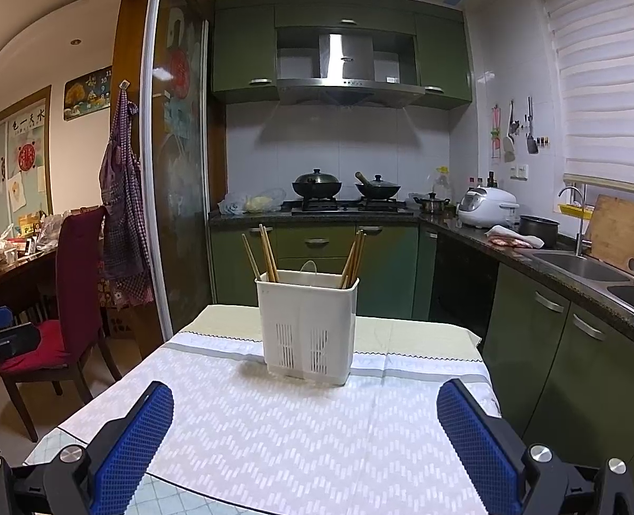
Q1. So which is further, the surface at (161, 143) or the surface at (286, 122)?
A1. surface at (286, 122)

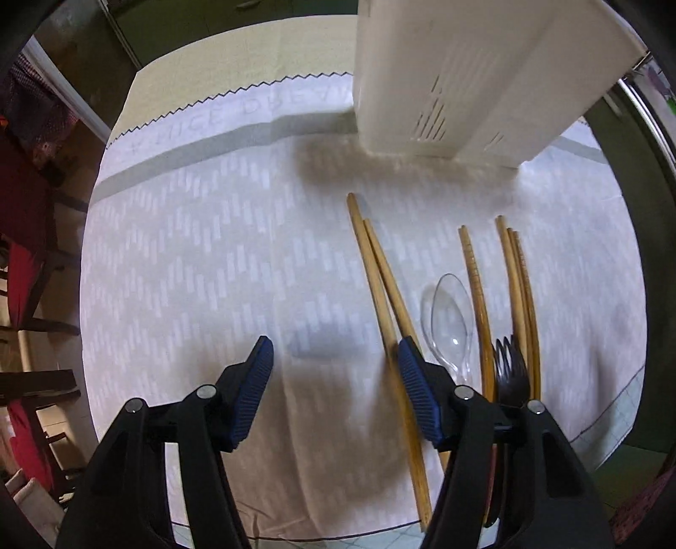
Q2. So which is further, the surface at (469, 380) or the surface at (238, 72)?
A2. surface at (238, 72)

